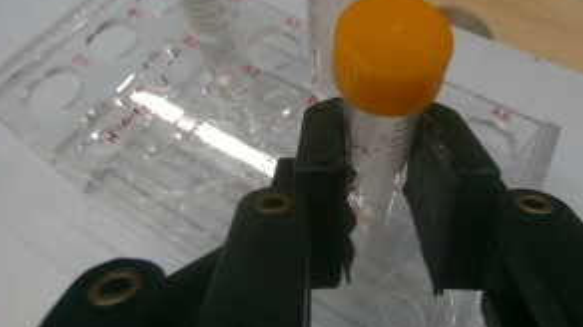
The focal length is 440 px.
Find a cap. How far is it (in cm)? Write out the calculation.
Location: (392, 42)
Endpoints: (334, 54), (452, 54)
Size in the image = 452 − 334 = 118 px
Actual size ≈ 1.7 cm
Depth = focal length × actual size / size in the image = 440 × 1.7 / 118 = 6.3 cm
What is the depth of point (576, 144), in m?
0.207
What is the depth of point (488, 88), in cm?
22.3
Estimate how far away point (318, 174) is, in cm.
7.4
